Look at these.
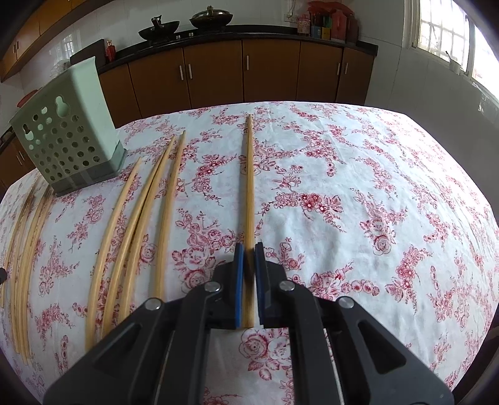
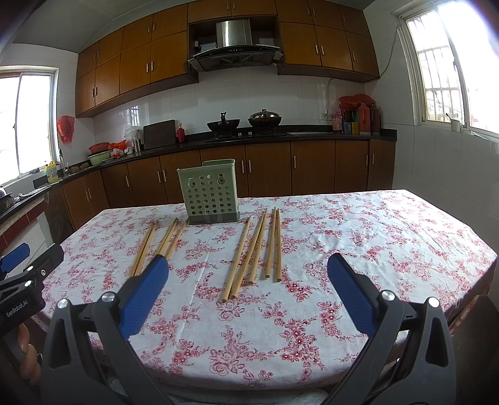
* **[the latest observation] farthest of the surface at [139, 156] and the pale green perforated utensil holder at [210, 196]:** surface at [139, 156]
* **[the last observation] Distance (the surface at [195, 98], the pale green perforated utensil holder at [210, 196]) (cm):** 184.0
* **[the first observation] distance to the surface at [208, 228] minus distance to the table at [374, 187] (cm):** -2.8
